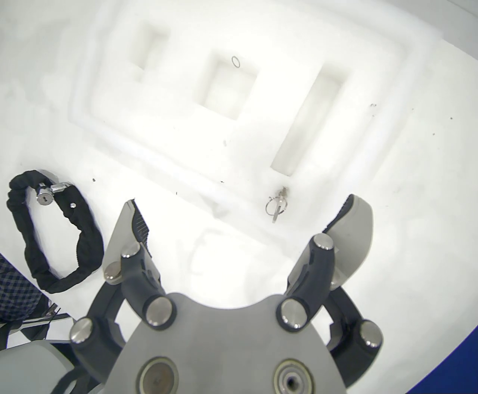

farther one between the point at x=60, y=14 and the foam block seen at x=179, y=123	the point at x=60, y=14
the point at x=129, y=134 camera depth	19.5 cm
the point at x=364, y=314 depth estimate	20.1 cm
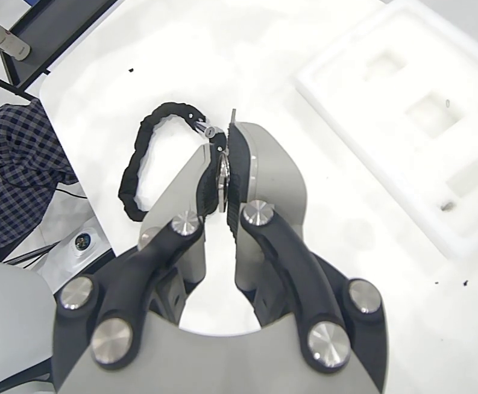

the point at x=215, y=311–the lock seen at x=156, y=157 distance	26.3 cm
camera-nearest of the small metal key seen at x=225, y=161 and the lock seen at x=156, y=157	the small metal key
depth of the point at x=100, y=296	7.7 cm
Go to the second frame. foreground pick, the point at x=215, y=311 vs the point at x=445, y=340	the point at x=445, y=340
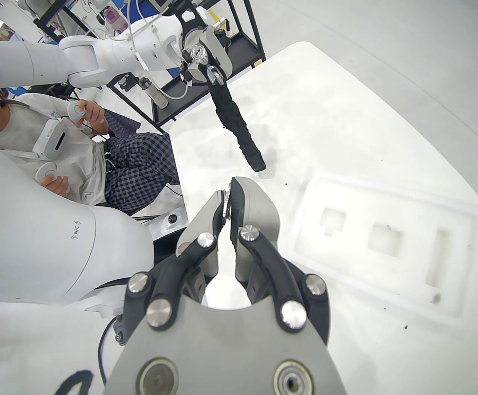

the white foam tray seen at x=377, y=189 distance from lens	33.5 cm
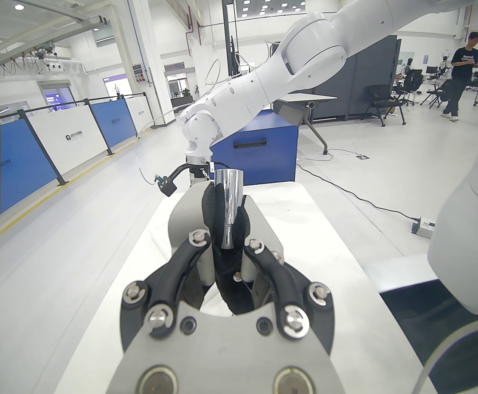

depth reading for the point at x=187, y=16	553.6 cm
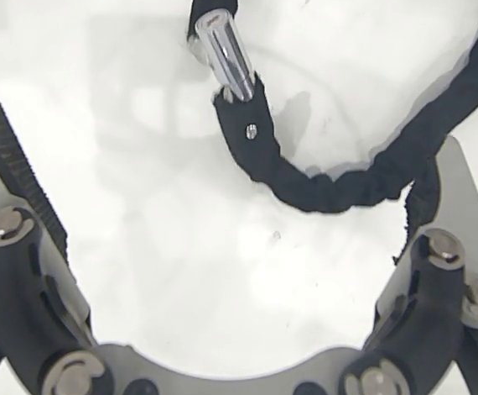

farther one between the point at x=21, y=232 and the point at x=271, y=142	the point at x=271, y=142
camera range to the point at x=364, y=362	6.8 cm
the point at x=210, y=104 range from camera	23.2 cm
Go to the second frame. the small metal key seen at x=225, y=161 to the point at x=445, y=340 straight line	38.4 cm
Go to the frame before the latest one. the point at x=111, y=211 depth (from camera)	193.2 cm
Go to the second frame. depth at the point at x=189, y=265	8.8 cm
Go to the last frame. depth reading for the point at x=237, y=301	28.2 cm
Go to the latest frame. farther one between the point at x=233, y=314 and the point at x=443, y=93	the point at x=233, y=314
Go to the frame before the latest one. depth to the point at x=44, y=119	256.4 cm
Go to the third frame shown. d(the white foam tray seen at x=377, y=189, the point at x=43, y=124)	108.5 cm
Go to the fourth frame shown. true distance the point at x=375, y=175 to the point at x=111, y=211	295.7 cm
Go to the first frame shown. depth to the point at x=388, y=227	17.9 cm
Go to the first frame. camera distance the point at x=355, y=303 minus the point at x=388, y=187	2.9 cm
